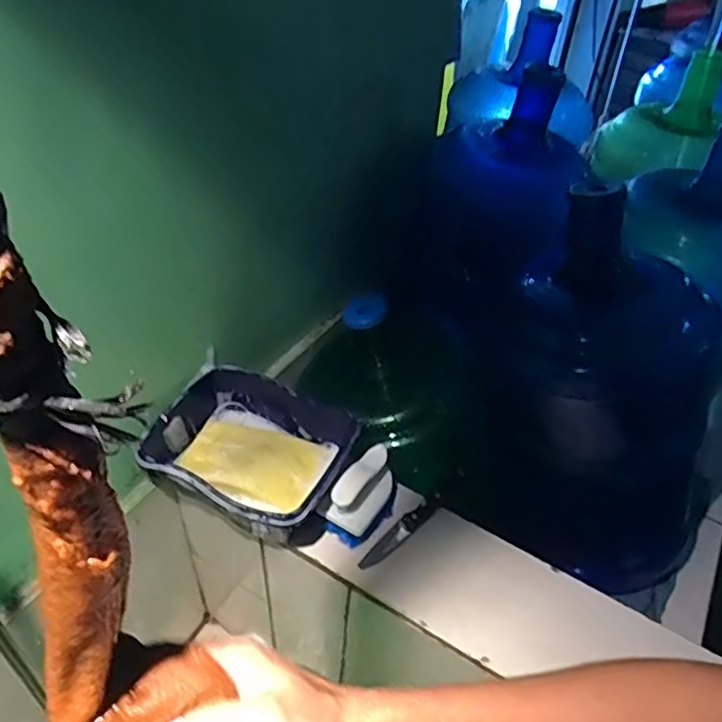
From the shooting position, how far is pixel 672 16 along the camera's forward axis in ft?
6.661

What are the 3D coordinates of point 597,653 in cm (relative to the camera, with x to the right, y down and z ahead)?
(22.1, 27.3, 57.4)

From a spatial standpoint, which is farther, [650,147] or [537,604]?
[650,147]

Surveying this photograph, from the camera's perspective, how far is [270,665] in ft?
1.168

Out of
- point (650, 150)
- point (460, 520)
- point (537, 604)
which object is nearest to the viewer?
point (537, 604)

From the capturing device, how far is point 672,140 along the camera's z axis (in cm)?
100.4

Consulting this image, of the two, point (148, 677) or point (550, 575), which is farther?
point (550, 575)

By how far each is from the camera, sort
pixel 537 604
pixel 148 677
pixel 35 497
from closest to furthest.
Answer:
pixel 35 497, pixel 148 677, pixel 537 604

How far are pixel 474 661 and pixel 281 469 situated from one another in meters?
0.273

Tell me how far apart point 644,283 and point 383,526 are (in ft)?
1.262

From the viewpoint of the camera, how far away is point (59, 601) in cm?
26.2

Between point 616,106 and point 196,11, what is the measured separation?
148.7 centimetres

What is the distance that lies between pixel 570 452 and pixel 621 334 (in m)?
0.173

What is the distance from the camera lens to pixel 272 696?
0.328 m

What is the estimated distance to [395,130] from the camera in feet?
3.427

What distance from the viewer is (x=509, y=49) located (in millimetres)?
1571

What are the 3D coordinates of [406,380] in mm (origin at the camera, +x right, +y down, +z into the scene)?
(72, 31, 979)

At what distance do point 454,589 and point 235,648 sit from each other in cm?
31.6

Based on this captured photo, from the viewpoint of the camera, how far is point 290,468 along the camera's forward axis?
685mm

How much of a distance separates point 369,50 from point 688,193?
627 mm

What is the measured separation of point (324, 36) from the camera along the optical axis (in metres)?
1.094

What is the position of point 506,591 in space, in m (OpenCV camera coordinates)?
(0.145, 0.230, 0.615)

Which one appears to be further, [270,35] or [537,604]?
[270,35]
